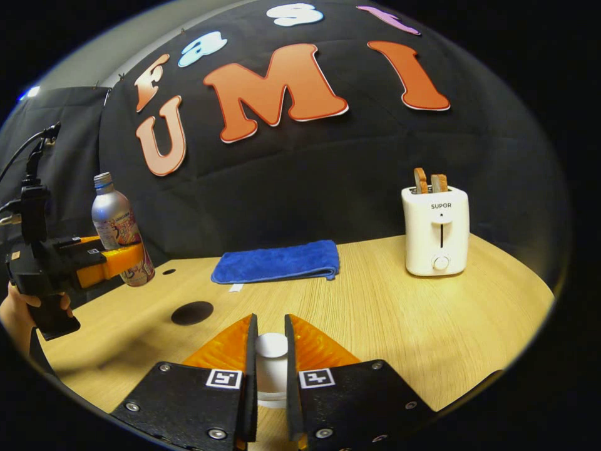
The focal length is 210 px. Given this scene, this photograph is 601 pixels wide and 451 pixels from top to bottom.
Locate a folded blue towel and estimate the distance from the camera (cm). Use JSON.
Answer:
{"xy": [276, 262], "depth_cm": 51.2}

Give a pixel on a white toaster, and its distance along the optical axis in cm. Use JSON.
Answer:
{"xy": [436, 230], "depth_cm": 27.8}

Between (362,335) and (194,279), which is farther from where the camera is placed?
(194,279)

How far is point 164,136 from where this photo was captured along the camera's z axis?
0.56m

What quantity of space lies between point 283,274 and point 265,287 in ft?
0.18

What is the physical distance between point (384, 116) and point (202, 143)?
1.824 ft

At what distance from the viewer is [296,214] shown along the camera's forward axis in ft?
1.91

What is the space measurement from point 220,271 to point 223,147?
0.42 m

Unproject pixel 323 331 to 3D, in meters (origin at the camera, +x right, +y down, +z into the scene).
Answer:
(0.039, 0.166, 0.244)

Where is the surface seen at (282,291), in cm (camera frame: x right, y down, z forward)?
(-3.3, 15.2, 38.4)

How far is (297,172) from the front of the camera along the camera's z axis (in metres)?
0.53

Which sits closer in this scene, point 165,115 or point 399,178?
point 399,178

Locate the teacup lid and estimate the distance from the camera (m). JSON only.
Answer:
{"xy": [272, 346], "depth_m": 0.103}

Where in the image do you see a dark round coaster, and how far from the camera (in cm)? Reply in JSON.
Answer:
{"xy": [191, 312], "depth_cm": 32.3}

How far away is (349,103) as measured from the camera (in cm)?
42.3

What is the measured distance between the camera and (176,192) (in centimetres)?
63.1

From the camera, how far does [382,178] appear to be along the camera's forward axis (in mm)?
492

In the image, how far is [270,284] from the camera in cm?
42.5

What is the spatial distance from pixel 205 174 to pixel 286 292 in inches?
19.35

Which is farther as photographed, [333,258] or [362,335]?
[333,258]

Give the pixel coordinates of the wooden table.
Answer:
(429,326)

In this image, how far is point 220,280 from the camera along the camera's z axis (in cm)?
46.3
